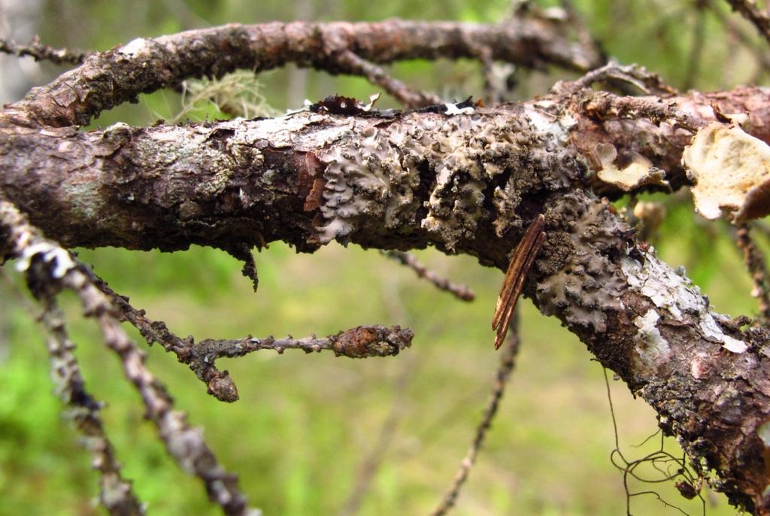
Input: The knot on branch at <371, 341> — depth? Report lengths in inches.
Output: 4.8 inches
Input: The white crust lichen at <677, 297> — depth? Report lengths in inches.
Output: 5.0 inches
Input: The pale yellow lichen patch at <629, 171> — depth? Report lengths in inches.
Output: 5.4 inches
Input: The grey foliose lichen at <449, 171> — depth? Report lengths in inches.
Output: 5.2 inches
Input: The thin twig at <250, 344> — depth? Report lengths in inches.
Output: 4.9 inches
